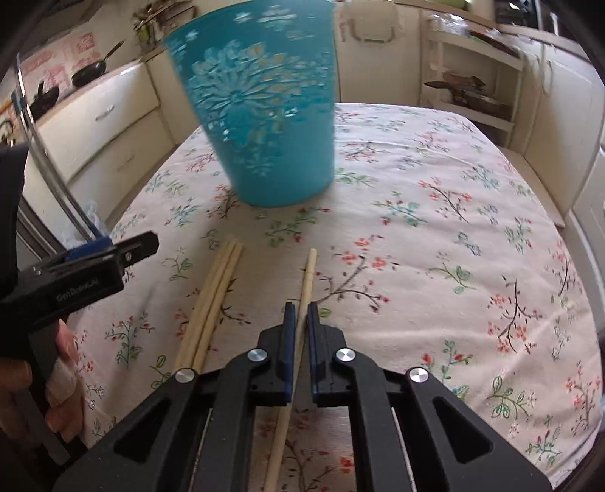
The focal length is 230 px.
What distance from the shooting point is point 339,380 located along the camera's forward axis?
0.223 ft

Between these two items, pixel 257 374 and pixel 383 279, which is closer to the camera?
pixel 257 374

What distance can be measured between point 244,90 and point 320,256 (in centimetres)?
11.6

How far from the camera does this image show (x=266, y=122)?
0.419ft

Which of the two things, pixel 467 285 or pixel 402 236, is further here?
pixel 402 236

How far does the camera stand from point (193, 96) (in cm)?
11.6

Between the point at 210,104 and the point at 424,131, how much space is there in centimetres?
27.0

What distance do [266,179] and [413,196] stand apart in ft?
0.403

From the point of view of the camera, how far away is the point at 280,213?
18.6cm

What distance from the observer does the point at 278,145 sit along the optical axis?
14.4 centimetres

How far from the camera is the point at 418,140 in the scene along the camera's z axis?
23.8 centimetres

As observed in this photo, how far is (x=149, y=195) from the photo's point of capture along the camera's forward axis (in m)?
0.242

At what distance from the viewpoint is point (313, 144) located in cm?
15.6

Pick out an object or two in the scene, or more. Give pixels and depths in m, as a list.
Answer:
- separate single chopstick (309,273): 0.146 m
- tall teal cut-out basket (261,114): 0.122 m

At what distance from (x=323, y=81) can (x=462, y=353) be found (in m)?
0.184

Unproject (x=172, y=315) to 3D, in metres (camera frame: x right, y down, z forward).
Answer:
(-0.090, 0.043, 0.138)

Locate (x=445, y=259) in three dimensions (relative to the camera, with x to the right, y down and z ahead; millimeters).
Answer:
(97, 4, 136)

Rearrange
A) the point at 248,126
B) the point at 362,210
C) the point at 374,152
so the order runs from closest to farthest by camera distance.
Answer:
1. the point at 248,126
2. the point at 362,210
3. the point at 374,152
